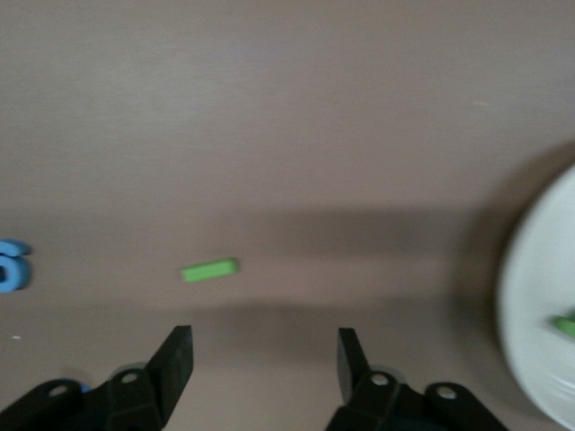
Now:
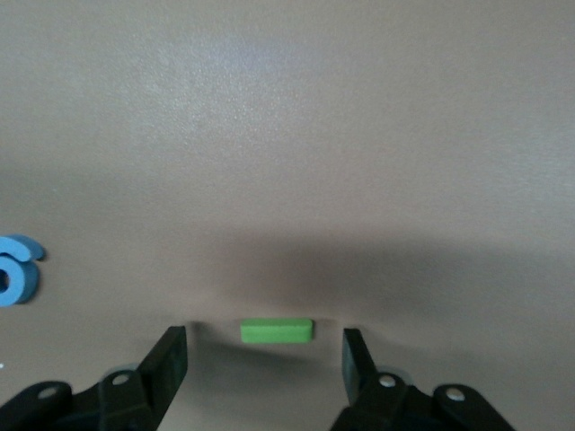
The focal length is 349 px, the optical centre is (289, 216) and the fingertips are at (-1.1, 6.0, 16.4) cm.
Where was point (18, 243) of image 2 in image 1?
[7, 244]
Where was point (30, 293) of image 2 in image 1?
[25, 280]
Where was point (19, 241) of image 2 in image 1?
[7, 242]
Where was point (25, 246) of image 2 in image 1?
[13, 245]
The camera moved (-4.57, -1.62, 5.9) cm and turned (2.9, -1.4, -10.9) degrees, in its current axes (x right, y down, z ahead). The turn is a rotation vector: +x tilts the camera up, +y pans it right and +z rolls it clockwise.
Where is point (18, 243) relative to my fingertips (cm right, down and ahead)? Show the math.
Match in image 1: (7, 244)
Lens distortion: small
Corrected for the turn = (7, 244) rotated by (-2.9, 1.4, 10.9) degrees = (19, 209)
Shift in y = 209 - 243 = -34 px
Pixels from centre = 209 - 216 = -7 px
Depth = (focal length · move down - pixels from centre · move ahead) / shift = (349 · (-1.62) - (-7) · 5.9) / (-34) = (-565.38 - (-41.3)) / (-34) = -524.08 / (-34) = 15.4 cm
Right of the camera = (x - centre x) · depth / focal length = (18 - 289) · 15.4 / 349 = -12.0 cm
Down from the camera = (y - centre y) · depth / focal length = (243 - 216) · 15.4 / 349 = 1.2 cm
Offset = (right, down, depth) - fingertips = (-12.0, 1.2, 15.4) - (-1.1, 6.0, 16.4) = (-10.9, -4.8, -1.0) cm
Is that point where the fingertips would close? no
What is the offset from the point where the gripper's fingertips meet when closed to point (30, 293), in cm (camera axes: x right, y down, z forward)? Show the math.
Match in image 1: (25, 280)
Lens distortion: small
Corrected for the turn = (25, 280) rotated by (-2.9, 1.4, 10.9) degrees = (28, 247)
Shift in y = 247 - 293 = -46 px
Pixels from centre = 247 - 216 = 31 px
Depth = (focal length · move down - pixels from centre · move ahead) / shift = (349 · (-1.62) - 31 · 5.9) / (-46) = (-565.38 - 182.9) / (-46) = -748.28 / (-46) = 16.3 cm
Right of the camera ≈ -12.3 cm
Down from the camera ≈ 3.6 cm
Offset = (right, down, depth) - fingertips = (-12.3, 3.6, 16.3) - (-1.1, 6.0, 16.4) = (-11.2, -2.4, -0.1) cm
Is that point where the fingertips would close? no
